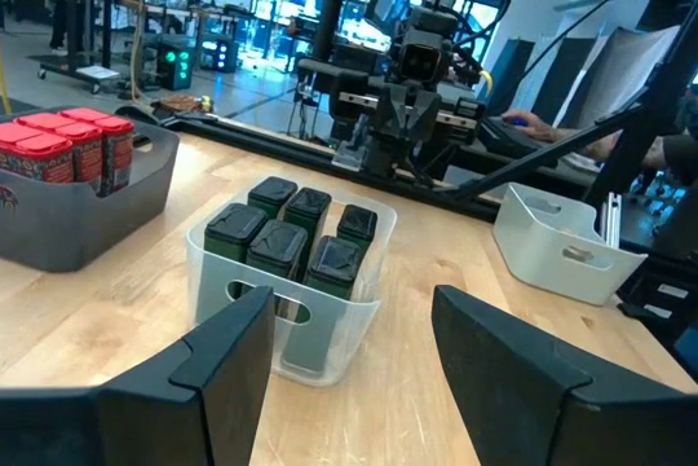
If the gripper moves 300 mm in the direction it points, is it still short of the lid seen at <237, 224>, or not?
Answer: no
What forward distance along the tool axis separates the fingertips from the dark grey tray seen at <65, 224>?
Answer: 0.205 m
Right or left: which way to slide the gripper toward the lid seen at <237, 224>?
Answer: left
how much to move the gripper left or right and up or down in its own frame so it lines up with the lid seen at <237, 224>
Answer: left 0.063 m, down 0.037 m
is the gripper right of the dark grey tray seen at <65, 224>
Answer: yes
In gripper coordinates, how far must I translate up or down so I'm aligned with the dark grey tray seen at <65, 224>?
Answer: down 0.044 m
